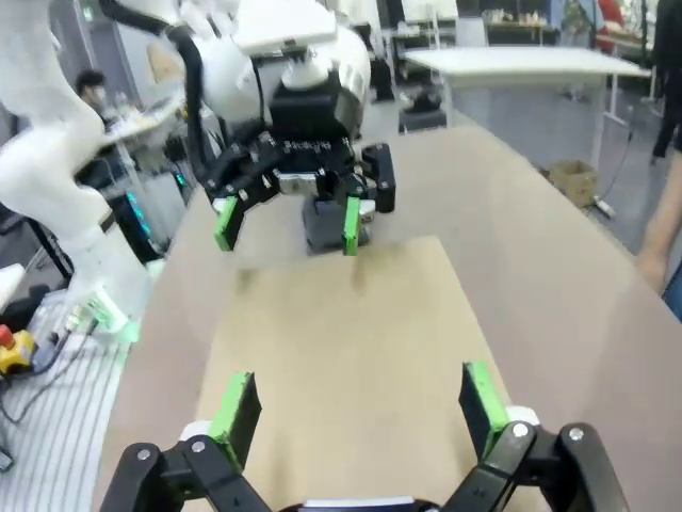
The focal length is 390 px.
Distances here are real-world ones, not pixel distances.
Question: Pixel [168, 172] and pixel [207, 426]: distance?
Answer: 2227 mm

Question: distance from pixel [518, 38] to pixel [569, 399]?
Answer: 5251 mm

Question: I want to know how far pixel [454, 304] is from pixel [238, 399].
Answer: 178 mm

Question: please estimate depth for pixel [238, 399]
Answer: 120 mm

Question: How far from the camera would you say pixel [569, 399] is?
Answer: 265 mm

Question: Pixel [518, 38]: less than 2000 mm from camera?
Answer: No

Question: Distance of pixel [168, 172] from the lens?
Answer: 2033 mm

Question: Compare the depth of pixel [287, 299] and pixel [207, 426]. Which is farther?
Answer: Pixel [287, 299]

